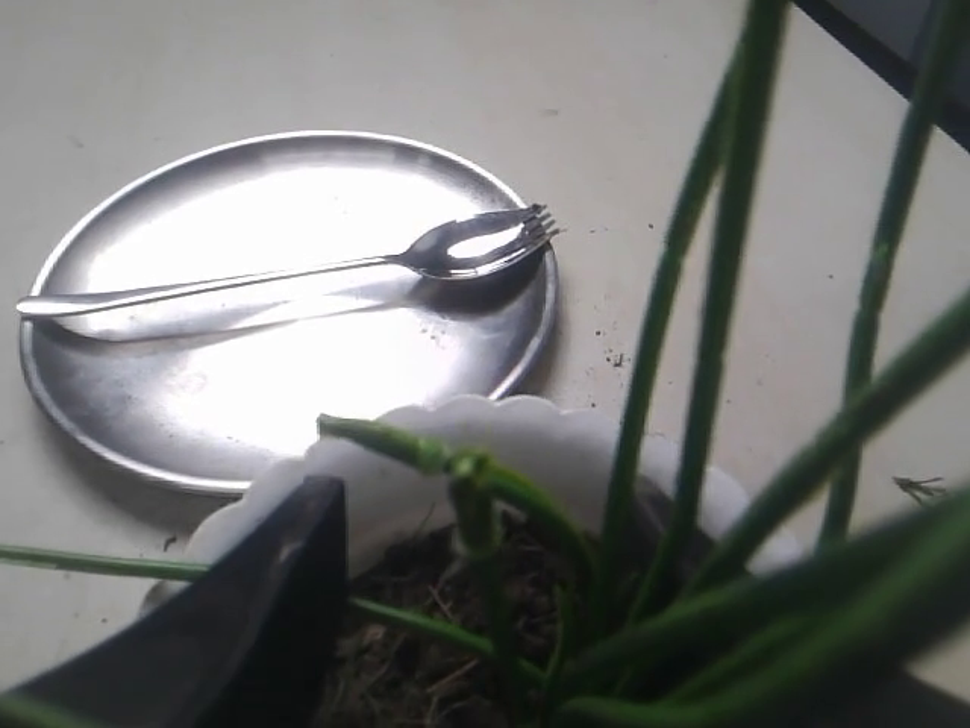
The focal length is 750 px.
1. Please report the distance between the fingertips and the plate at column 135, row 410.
19.7 cm.
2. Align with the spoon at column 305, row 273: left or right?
Left.
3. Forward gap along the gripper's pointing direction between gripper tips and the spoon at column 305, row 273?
21.5 cm.
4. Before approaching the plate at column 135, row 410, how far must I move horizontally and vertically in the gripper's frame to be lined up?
12.4 cm to the left; 4.9 cm down.
